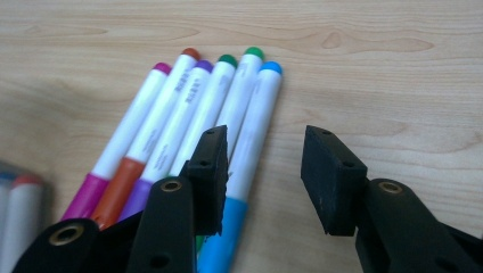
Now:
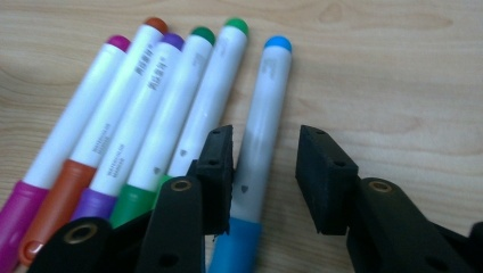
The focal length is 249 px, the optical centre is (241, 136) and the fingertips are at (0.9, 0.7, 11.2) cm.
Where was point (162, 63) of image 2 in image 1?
[196, 83]
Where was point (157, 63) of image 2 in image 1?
[192, 83]
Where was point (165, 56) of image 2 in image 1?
[199, 77]
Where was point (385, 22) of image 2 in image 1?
[377, 46]
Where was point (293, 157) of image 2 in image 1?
[298, 158]
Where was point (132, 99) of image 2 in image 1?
[173, 111]
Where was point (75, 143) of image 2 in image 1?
[130, 145]
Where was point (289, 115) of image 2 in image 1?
[295, 122]
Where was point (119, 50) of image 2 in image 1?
[162, 74]
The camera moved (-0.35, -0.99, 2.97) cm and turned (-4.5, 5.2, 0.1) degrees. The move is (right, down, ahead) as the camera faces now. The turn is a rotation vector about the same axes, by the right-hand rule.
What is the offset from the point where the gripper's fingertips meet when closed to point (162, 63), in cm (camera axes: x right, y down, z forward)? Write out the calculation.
In image 1: (196, 83)
Lens distortion: small
Corrected for the turn = (196, 83) rotated by (4.5, -5.2, -0.1) degrees = (171, 61)
Parallax in x = 171 − 162 = 9 px, too small to triangulate
Estimated depth ≈ 12.7 cm
Right of the camera = (x − centre x) × depth / focal length = (162 − 241) × 12.7 / 249 = -4.0 cm
Down from the camera = (y − centre y) × depth / focal length = (63 − 136) × 12.7 / 249 = -3.7 cm
Offset = (right, down, depth) − fingertips = (-4.0, -3.7, 12.7) − (0.9, 0.7, 11.2) = (-4.9, -4.4, 1.5) cm
Between the fingers? no
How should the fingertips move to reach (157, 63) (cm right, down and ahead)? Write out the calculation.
In image 1: (192, 83)
Lens distortion: small
Corrected for the turn = (192, 83) rotated by (4.5, -5.2, -0.1) degrees = (167, 61)
Parallax in x = 167 − 157 = 10 px
Pixels from centre = 167 − 241 = -74 px
Depth = (focal length × move right − pixels from centre × move ahead) / parallax = (249 × (-0.35) − (-74) × 2.97) / 10 = (-87.15 − (-219.78)) / 10 = 132.63 / 10 = 13.3 cm
Right of the camera = (x − centre x) × depth / focal length = (157 − 241) × 13.3 / 249 = -4.5 cm
Down from the camera = (y − centre y) × depth / focal length = (63 − 136) × 13.3 / 249 = -3.9 cm
Offset = (right, down, depth) − fingertips = (-4.5, -3.9, 13.3) − (0.9, 0.7, 11.2) = (-5.4, -4.6, 2.1) cm
Between the fingers? no
